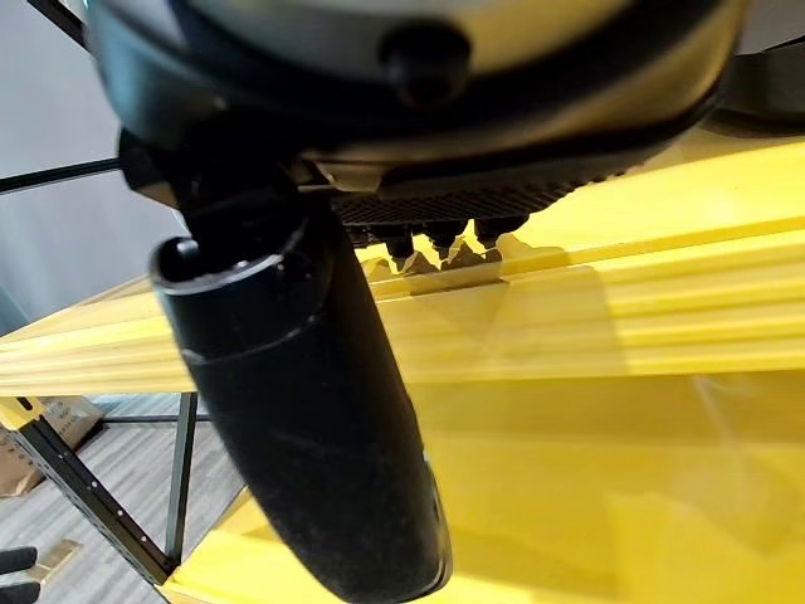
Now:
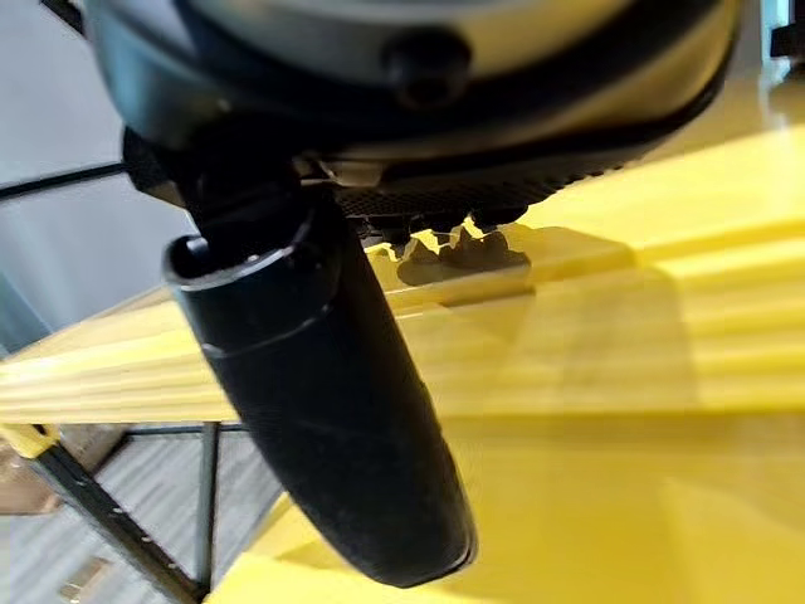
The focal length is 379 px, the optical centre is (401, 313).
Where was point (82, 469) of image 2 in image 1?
[63, 444]
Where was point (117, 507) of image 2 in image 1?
[95, 481]
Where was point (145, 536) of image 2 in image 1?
[120, 510]
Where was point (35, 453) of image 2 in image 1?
[19, 426]
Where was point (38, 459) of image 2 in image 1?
[21, 432]
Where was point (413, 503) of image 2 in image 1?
moved
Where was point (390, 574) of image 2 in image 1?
on the gripper
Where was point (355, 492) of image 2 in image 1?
on the gripper
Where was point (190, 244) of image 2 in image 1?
on the gripper
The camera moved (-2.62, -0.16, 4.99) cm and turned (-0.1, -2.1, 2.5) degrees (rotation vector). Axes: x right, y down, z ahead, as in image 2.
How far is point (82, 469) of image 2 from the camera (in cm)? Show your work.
Same point in image 1: (63, 444)
Lens distortion: small
With the camera's turn undone = (63, 444) rotated by (0.1, 2.1, -2.5) degrees = (93, 453)
Parallax in y = 453 - 469 = -16 px
Pixels from centre = 453 - 313 = 140 px
Depth = (focal length · move down - pixels from centre · move ahead) / parallax = (379 · (-0.16) - 140 · 4.99) / (-16) = (-60.64 - 698.6) / (-16) = -759.24 / (-16) = 47.5 cm
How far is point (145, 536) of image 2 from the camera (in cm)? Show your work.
Same point in image 1: (120, 510)
Lens distortion: small
With the camera's turn undone = (120, 510) rotated by (0.1, 2.1, -2.5) degrees = (150, 516)
Parallax in y = 516 - 536 = -20 px
Pixels from centre = 516 - 313 = 203 px
Depth = (focal length · move down - pixels from centre · move ahead) / parallax = (379 · (-0.16) - 203 · 4.99) / (-20) = (-60.64 - 1012.97) / (-20) = -1073.61 / (-20) = 53.7 cm
